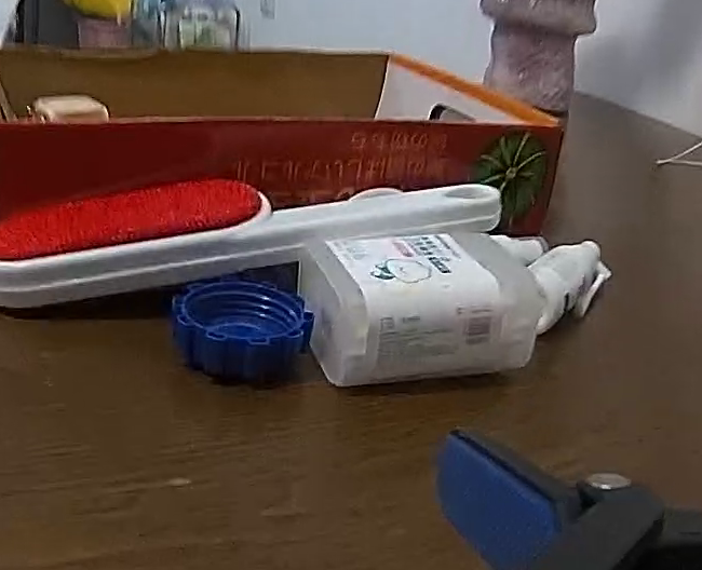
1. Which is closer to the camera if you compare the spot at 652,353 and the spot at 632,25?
the spot at 652,353
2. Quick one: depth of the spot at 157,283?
around 12.8 in
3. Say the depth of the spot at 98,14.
around 103.7 in
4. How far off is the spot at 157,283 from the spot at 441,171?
around 7.3 in
